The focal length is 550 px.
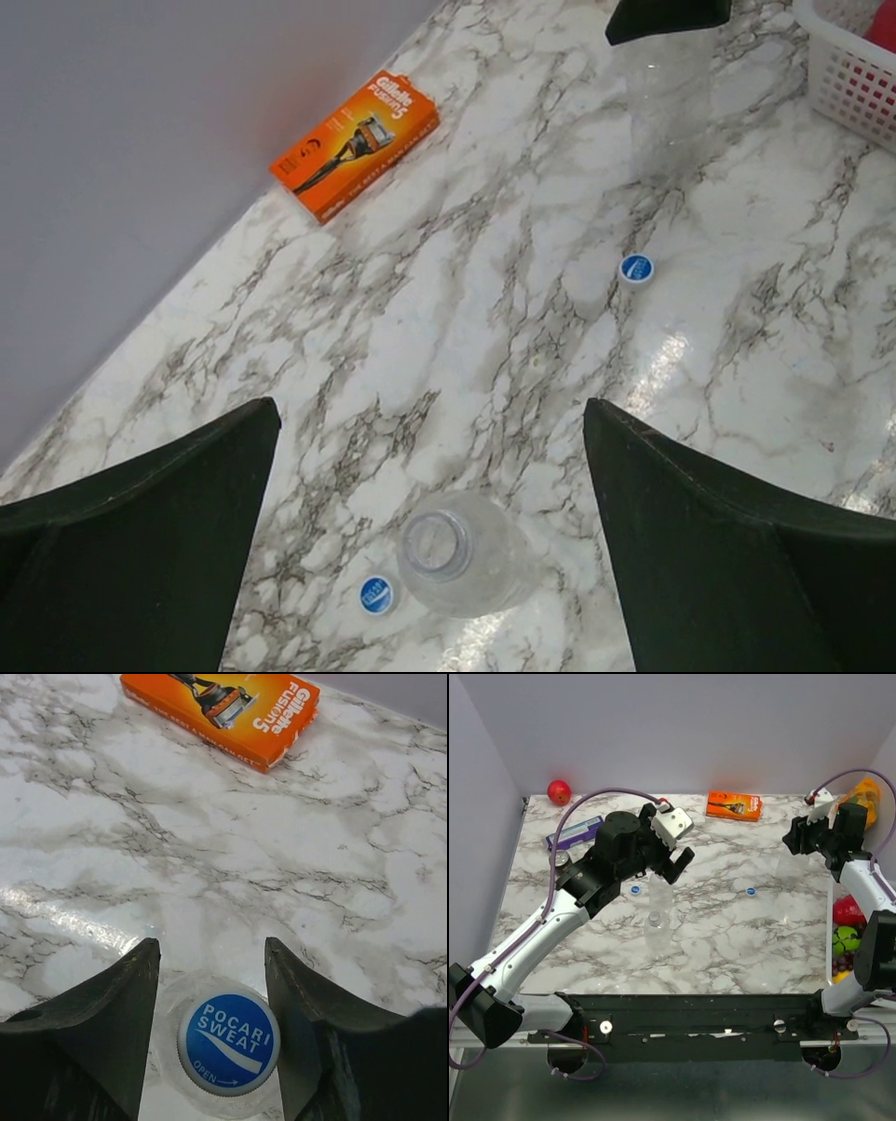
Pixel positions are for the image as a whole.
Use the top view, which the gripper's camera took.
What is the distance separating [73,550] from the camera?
0.232 feet

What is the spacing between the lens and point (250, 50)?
53.8cm

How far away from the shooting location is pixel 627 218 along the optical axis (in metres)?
0.506

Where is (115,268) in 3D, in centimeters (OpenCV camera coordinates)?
(-34.2, -7.6, 55.2)

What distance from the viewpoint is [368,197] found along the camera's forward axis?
59.1cm

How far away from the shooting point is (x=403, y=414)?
485mm

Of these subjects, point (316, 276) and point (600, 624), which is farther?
point (316, 276)

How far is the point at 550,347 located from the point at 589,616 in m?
0.211

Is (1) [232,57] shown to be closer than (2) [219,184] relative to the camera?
Yes

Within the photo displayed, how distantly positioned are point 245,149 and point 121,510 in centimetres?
59.1

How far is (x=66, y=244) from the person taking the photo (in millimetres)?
504

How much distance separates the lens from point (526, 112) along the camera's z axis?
0.585 m

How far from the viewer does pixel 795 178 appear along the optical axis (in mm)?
481

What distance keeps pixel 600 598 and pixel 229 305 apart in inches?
17.74

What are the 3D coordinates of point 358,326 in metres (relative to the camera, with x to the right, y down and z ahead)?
(-0.090, -0.015, 0.531)

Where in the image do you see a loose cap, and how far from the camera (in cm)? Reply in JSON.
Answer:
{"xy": [376, 593], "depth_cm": 41.7}

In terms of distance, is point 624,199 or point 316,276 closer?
point 624,199

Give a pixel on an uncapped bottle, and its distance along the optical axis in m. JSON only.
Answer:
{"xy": [456, 553], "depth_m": 0.239}

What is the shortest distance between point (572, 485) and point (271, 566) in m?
0.260
